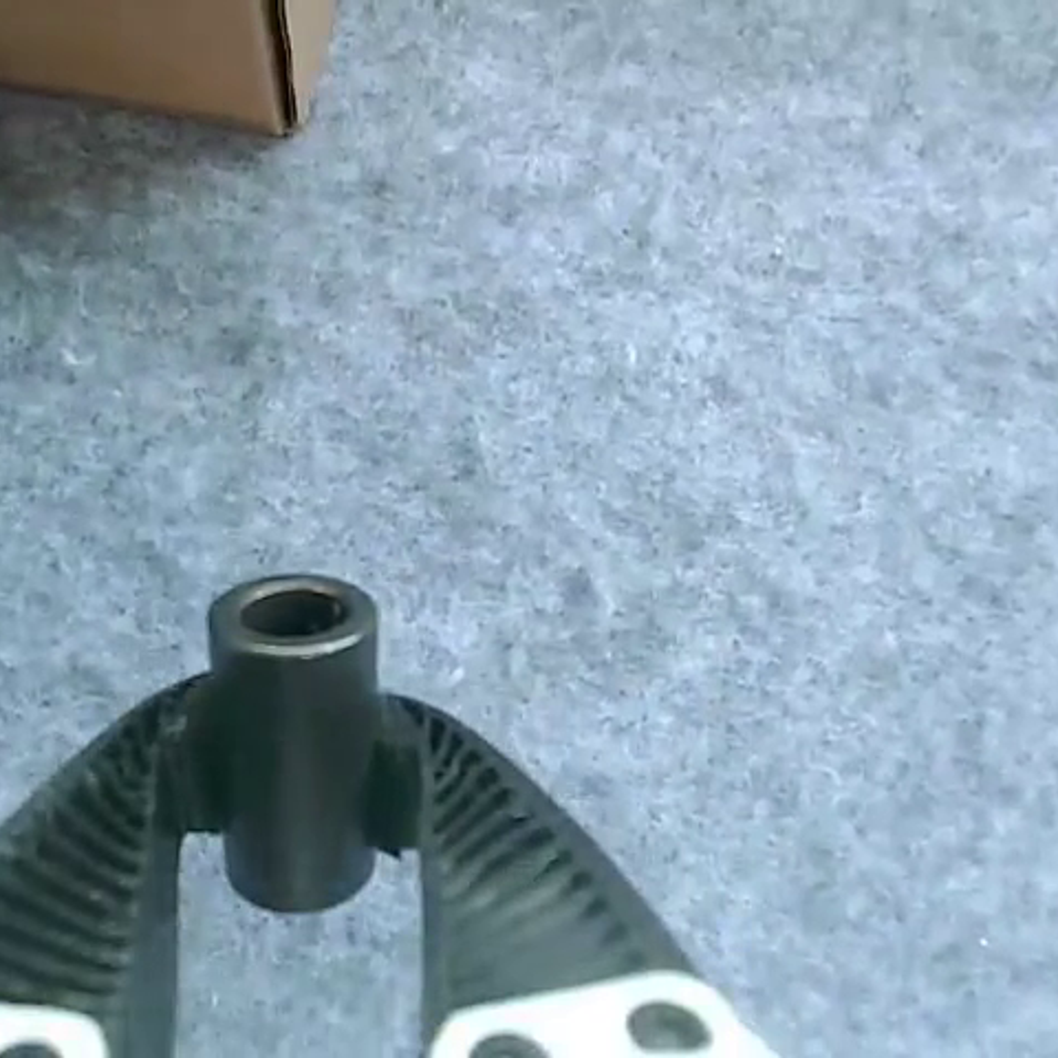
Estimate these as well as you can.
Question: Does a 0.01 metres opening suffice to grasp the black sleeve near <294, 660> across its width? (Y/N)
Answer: N.

